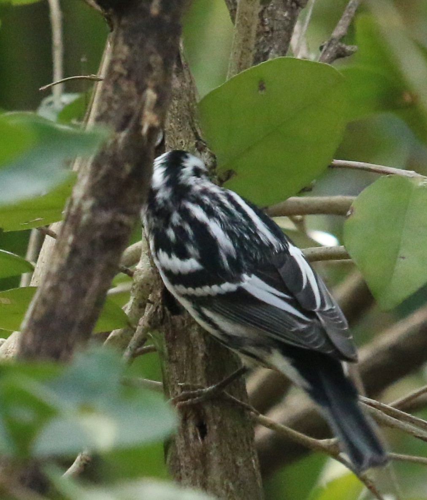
Looking at this photo, what's the depth of the bird at (x=256, y=292)? From the lens, the bird at (x=256, y=292) is about 35.2 cm away.
What is the distance between the camera and the large green leaf at (x=275, y=126)? The depth at the large green leaf at (x=275, y=126) is 34.2 cm.
Does the thin branch at (x=373, y=168) sit beyond the 15 cm mark from the camera? yes
Which is the far one, the surface at (x=365, y=251) or the surface at (x=152, y=428)? Seen from the camera, of the surface at (x=365, y=251) and the surface at (x=152, y=428) the further one is the surface at (x=365, y=251).
Could you tell me how far apart the large green leaf at (x=275, y=126) and the thin branch at (x=373, y=168) really are? The distance of the large green leaf at (x=275, y=126) from the thin branch at (x=373, y=168) is about 3.4 cm.
Between the surface at (x=144, y=42) and the surface at (x=165, y=277), which is at greater depth? Of the surface at (x=144, y=42) and the surface at (x=165, y=277), the one sitting further away is the surface at (x=165, y=277).
Kindly provide the distance between the surface at (x=165, y=277) and the bird at (x=256, y=292). The segment joining the surface at (x=165, y=277) and the bird at (x=256, y=292) has a length of 2.9 cm.
